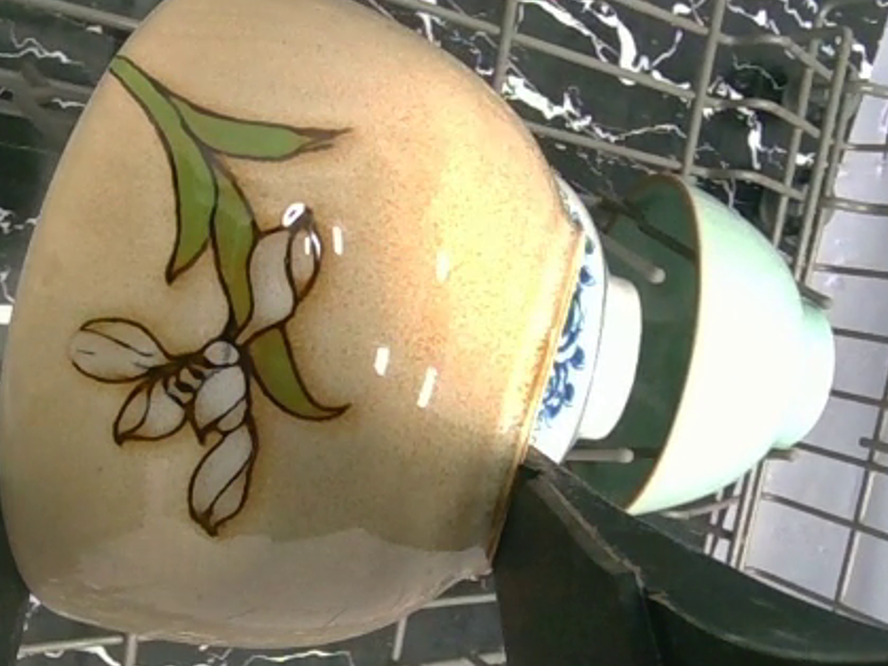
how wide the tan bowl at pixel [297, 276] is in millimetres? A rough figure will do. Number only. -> 68
